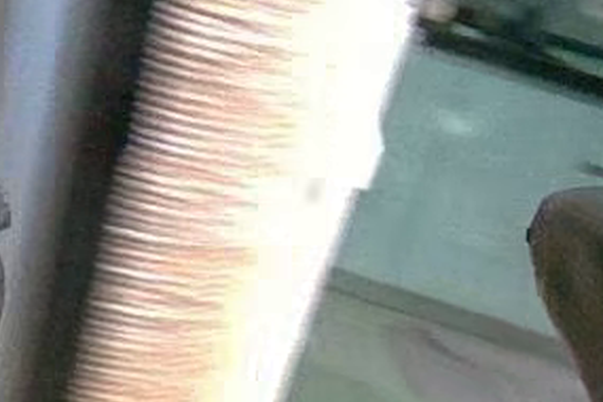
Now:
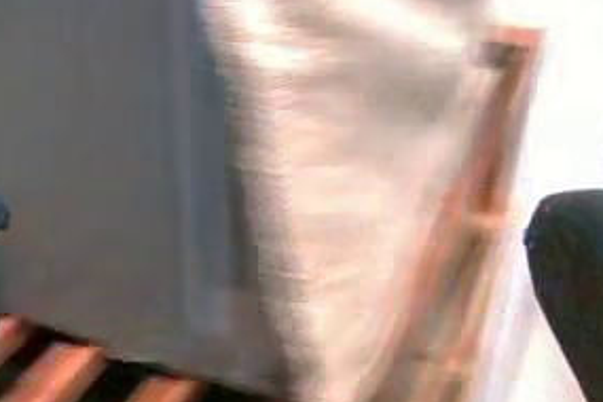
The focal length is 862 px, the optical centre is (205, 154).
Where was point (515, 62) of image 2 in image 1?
hidden
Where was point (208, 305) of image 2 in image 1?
out of view
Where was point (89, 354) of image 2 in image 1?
out of view
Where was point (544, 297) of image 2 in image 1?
on the gripper
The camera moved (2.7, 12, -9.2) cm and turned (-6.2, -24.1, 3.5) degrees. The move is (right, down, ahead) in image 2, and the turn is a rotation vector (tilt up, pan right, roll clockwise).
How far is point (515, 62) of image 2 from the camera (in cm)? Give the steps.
Same point in image 1: hidden, so can't triangulate
Depth ≈ 62.5 cm
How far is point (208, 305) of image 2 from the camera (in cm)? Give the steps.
Same point in image 1: out of view, so can't triangulate
Depth ≈ 30.2 cm
